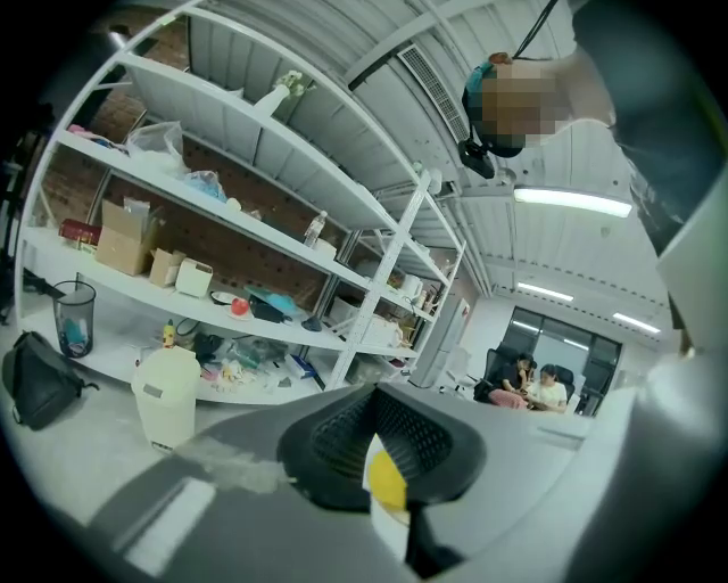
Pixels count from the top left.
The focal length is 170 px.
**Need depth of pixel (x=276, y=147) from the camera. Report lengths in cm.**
62

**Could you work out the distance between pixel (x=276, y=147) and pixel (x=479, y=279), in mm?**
4219

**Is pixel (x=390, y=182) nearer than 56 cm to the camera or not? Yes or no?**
No.

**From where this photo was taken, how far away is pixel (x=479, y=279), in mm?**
3575

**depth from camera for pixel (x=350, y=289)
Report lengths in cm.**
168

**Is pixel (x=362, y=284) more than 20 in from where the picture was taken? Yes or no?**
Yes.

